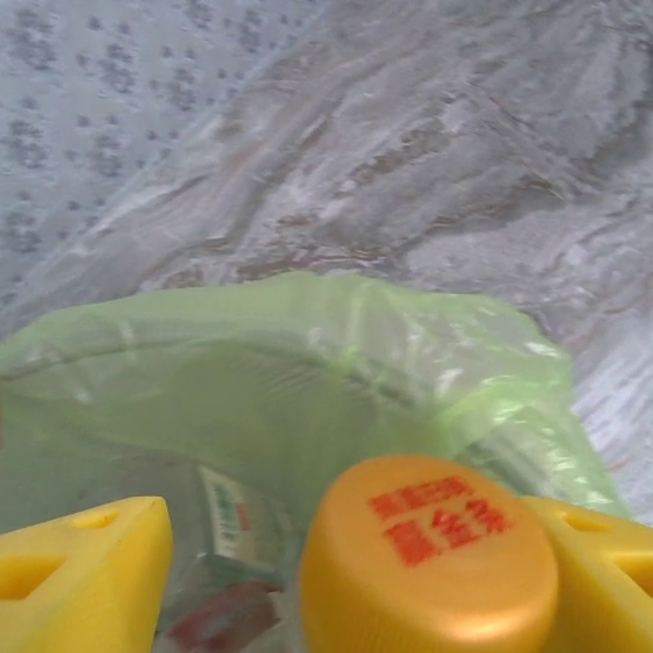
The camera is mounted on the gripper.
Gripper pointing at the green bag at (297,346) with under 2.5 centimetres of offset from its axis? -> Yes.
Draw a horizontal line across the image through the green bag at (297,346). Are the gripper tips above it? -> No.
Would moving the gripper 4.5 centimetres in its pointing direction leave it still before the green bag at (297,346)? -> Yes.
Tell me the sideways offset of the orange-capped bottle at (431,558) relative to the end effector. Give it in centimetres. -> For the orange-capped bottle at (431,558): 1.1 centimetres to the right.
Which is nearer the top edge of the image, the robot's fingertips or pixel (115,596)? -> The robot's fingertips are nearer the top of the image than pixel (115,596).
